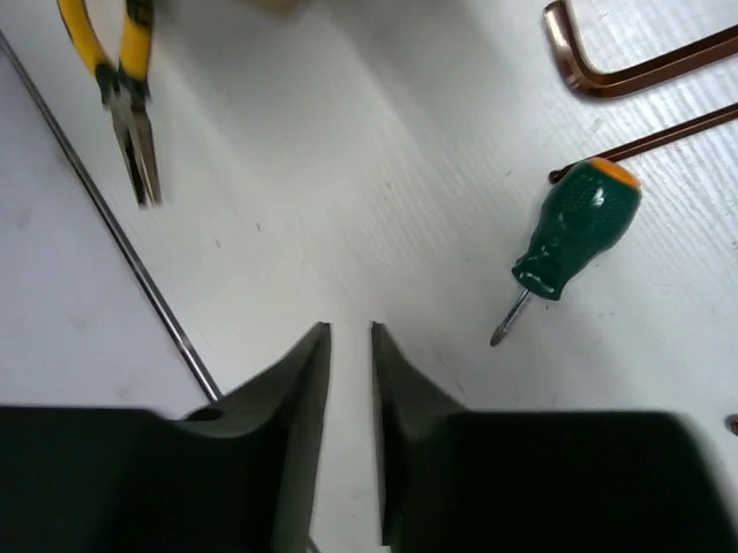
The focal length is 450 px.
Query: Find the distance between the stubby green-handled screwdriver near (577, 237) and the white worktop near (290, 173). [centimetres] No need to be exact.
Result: approximately 16 centimeters
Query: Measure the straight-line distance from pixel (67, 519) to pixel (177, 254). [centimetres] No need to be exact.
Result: approximately 30 centimeters
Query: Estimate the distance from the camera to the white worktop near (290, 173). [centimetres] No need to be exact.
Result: approximately 26 centimeters
